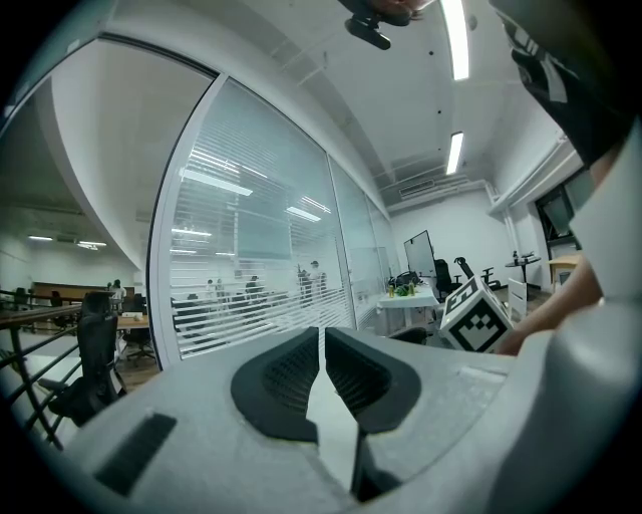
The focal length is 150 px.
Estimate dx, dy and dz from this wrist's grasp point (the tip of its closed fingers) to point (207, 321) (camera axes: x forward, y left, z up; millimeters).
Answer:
(277, 369, -154)

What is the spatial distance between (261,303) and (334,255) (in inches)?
25.34

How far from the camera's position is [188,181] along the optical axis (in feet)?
1.272

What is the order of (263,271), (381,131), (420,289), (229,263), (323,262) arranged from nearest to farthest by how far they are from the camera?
(229,263) < (263,271) < (323,262) < (420,289) < (381,131)

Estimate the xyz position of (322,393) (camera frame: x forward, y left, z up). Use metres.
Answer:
(0.410, -0.001, -0.465)

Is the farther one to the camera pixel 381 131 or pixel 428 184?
pixel 428 184

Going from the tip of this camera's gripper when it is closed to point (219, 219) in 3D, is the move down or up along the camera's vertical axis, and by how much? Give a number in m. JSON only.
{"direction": "up", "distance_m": 0.186}

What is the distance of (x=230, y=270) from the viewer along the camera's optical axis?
0.493 meters

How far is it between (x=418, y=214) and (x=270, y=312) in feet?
13.670

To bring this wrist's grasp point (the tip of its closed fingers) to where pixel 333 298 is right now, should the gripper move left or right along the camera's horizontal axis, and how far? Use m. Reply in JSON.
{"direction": "right", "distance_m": 0.066}

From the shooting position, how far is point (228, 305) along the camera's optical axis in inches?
18.06

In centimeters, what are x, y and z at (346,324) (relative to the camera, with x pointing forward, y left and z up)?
(103.9, -17.6, -50.3)

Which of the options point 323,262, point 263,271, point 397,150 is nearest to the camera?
point 263,271

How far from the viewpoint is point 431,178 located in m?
2.851

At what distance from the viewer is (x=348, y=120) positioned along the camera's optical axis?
1.821 m

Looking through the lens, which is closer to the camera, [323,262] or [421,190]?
[323,262]

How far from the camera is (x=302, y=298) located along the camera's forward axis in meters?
0.754

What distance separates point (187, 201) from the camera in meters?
0.386

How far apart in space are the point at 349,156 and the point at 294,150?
1.363 meters

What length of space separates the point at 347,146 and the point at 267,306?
2.452 m

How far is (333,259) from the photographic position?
3.479 feet

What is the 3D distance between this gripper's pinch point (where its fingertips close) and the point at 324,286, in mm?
821

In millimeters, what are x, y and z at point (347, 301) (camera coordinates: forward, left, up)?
(1107, -190, -347)

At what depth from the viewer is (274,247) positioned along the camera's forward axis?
0.674 m

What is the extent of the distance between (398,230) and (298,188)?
11.877 ft

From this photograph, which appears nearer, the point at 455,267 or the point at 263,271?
the point at 263,271

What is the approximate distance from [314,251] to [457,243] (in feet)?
12.930
